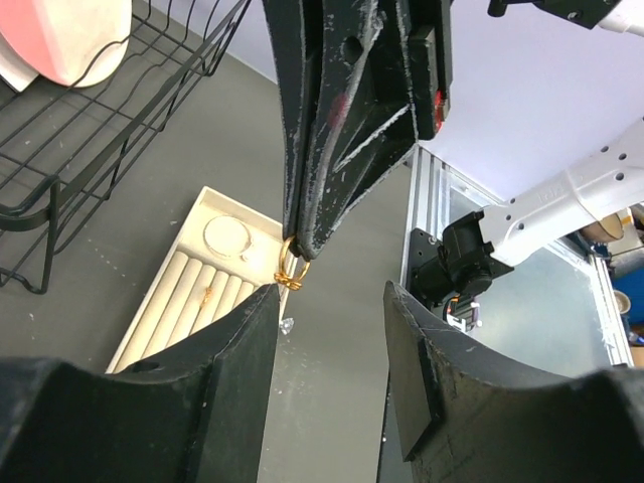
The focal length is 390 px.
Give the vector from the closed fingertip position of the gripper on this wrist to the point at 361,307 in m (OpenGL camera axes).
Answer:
(0.045, -0.068, -0.375)

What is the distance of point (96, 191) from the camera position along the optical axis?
16.31 inches

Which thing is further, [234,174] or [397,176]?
[397,176]

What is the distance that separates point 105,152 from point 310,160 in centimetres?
19.7

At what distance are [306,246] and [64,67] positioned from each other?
436 millimetres

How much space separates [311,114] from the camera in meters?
0.154

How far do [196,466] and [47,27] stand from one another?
498mm

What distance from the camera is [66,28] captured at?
1.390ft

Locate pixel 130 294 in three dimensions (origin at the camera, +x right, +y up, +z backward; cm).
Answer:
(-19.4, -5.1, -38.5)

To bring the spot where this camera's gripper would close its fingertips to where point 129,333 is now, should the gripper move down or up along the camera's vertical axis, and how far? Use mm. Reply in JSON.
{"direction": "down", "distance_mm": 62}

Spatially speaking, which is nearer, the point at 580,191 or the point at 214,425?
the point at 214,425

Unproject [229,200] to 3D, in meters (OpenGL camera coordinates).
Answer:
(-0.114, 0.049, -0.463)

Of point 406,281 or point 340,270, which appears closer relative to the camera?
point 340,270

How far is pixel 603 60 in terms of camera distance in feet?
1.961

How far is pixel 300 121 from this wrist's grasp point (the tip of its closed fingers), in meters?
0.067

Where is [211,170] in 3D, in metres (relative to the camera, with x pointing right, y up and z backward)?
(-0.148, 0.092, -0.504)

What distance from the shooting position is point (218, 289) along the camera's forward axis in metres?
0.418

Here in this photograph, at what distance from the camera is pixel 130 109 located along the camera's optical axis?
1.573ft

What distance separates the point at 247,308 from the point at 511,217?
410 mm

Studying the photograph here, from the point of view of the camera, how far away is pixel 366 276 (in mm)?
555

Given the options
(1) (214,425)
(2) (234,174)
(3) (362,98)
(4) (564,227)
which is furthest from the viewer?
(2) (234,174)

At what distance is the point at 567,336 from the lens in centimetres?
73.7

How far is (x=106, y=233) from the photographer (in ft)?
1.313

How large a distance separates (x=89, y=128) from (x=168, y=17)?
0.251 metres

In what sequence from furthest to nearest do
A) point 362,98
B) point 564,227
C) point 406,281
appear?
point 406,281 > point 564,227 > point 362,98

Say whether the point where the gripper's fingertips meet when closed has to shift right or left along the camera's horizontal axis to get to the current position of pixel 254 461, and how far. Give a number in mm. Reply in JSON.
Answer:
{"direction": "left", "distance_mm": 21}

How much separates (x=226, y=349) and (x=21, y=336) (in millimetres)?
342
